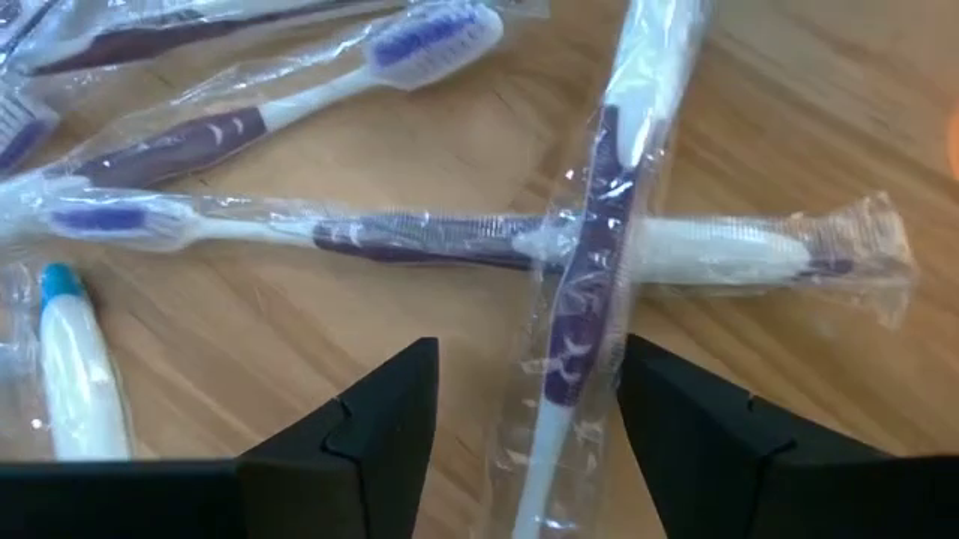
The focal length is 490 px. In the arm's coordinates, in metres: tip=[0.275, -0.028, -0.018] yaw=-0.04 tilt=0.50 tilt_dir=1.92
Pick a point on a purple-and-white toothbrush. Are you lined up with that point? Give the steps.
Purple-and-white toothbrush: at (577, 337)
Going straight down, the gripper lands at: (536, 352)
Error right in the picture ≈ 0.009 m
Error up in the picture ≈ 0.003 m
Picture right, in the arm's axes = (cos(yaw), sin(yaw)) = (cos(-0.04), sin(-0.04)) = (0.999, -0.040)
Picture up, in the arm's axes = (-sin(yaw), cos(yaw)) = (0.040, 0.999)
Move = error right * picture right + error up * picture up = 0.009 * (0.999, -0.040) + 0.003 * (0.040, 0.999) = (0.009, 0.003) m
New position = tip + move = (0.275, -0.028) + (0.009, 0.003) = (0.284, -0.025) m
Length of the move = sqrt(0.009^2 + 0.003^2) = 0.009 m
Lined up (within 0.02 m)? 0.009 < 0.02, so yes
